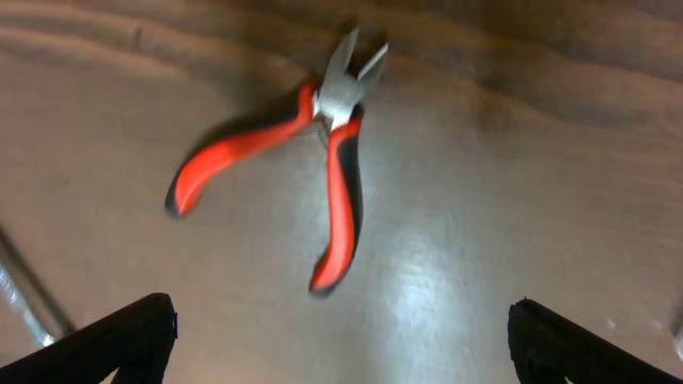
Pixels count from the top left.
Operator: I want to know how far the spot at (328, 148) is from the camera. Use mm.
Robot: 138 millimetres
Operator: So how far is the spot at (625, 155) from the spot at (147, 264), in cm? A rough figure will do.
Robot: 22 centimetres
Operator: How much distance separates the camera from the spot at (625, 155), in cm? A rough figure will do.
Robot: 13 centimetres
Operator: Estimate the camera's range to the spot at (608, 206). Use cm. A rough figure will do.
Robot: 14 centimetres
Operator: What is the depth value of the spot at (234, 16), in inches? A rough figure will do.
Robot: 5 inches
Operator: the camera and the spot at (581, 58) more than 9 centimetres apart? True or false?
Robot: True
